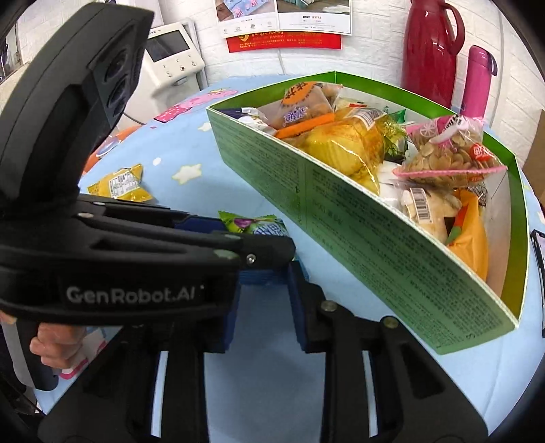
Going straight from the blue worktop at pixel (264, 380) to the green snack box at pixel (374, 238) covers 3.9 inches.
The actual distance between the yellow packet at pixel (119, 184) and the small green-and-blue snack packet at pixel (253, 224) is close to 6.9 inches.
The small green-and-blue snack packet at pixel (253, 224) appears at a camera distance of 5.1 inches.
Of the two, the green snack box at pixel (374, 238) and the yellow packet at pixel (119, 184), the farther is the yellow packet.
